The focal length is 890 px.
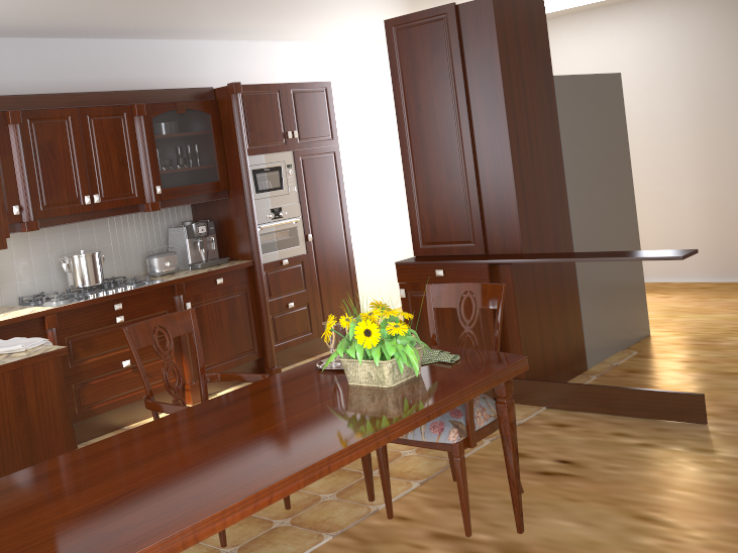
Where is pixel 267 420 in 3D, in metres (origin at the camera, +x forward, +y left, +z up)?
(2.50, 0.28, -0.39)

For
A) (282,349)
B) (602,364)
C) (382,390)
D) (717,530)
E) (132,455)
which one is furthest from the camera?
(282,349)

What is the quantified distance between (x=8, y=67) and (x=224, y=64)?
176 centimetres

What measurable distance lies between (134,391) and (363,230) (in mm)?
3041

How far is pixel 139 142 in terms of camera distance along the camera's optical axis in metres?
5.58

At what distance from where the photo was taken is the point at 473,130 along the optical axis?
4.89 metres

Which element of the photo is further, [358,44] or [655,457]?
[358,44]

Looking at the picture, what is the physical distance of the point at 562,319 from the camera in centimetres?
516

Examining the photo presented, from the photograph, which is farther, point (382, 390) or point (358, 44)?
point (358, 44)

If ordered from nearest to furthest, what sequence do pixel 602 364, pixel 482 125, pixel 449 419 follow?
pixel 449 419
pixel 482 125
pixel 602 364

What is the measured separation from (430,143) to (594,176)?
1.13 metres

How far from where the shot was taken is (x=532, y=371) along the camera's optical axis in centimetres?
490

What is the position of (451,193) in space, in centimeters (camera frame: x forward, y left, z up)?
(504, -47, 47)

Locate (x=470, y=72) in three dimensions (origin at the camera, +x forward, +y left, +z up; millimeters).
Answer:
(4825, -559, 1119)

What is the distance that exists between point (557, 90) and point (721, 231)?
3026 millimetres

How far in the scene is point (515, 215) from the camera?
483 cm

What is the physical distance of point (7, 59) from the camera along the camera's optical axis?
5.40m

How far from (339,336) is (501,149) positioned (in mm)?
2193

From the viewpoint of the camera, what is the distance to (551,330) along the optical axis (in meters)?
5.06

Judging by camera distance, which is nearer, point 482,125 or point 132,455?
point 132,455

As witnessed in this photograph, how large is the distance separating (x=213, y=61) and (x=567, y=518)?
4503 mm

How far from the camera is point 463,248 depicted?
16.6 feet

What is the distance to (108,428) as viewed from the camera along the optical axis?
5.34 meters
